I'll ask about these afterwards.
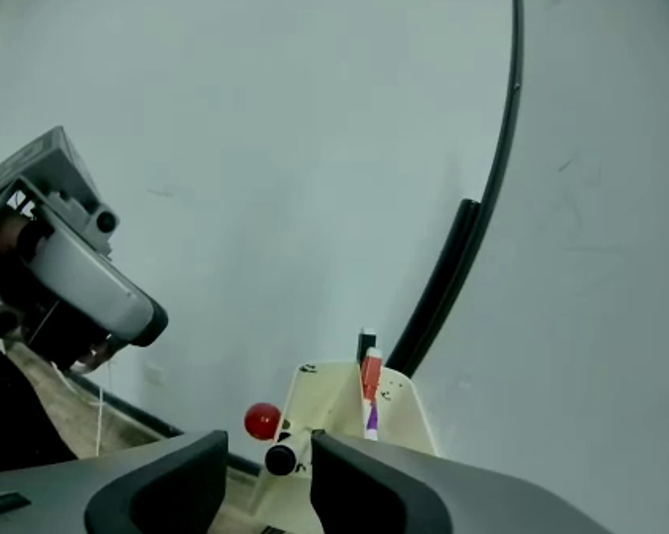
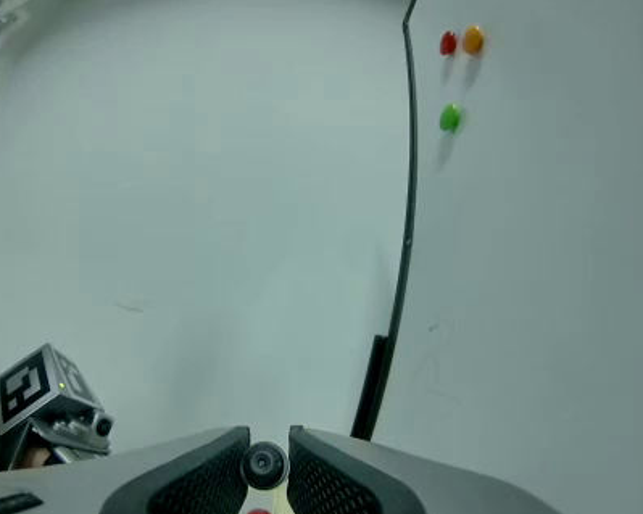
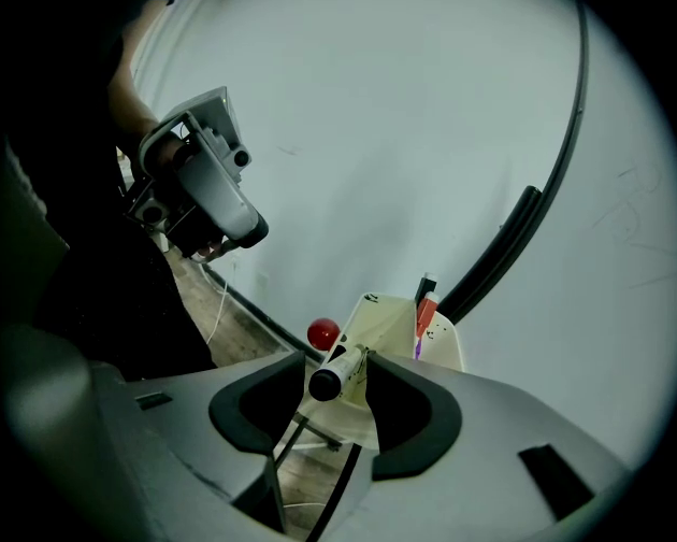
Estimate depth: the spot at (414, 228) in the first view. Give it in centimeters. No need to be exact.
Roughly 63 centimetres from the viewpoint.
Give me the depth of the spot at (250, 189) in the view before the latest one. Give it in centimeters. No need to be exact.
The depth is 73 centimetres.
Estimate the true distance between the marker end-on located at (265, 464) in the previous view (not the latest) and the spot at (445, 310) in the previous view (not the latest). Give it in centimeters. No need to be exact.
About 17 centimetres.
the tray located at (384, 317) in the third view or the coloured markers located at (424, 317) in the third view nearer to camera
That's the coloured markers.
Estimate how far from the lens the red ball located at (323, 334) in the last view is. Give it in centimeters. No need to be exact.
Approximately 14 centimetres.
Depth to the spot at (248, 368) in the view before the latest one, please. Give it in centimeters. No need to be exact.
Estimated at 63 centimetres.
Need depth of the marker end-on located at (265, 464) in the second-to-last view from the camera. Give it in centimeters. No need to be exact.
Approximately 8 centimetres.
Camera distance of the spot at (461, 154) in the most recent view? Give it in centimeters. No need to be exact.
I'd estimate 37 centimetres.
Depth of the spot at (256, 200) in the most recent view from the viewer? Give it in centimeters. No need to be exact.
About 74 centimetres from the camera.
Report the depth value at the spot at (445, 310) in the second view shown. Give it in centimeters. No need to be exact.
19 centimetres, roughly.
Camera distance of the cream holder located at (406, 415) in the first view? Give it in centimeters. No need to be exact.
Maybe 18 centimetres.
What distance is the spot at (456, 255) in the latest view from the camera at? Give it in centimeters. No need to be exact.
Approximately 49 centimetres.
